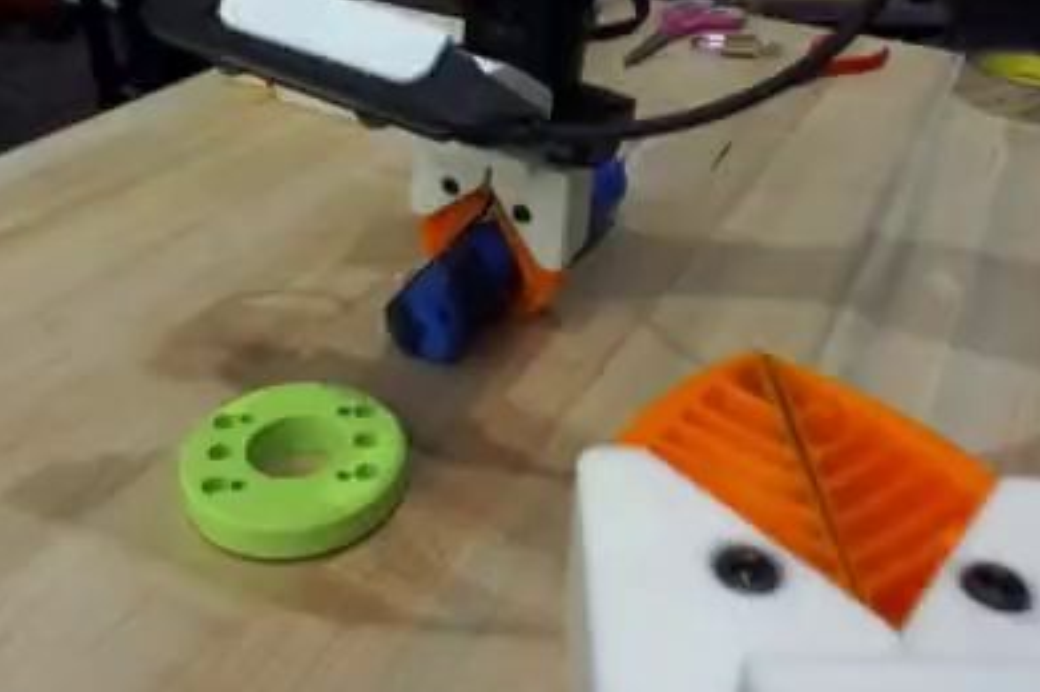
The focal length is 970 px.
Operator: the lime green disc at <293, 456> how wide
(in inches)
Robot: ~3.3 in.
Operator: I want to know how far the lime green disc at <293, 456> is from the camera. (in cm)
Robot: ~40.9 cm.
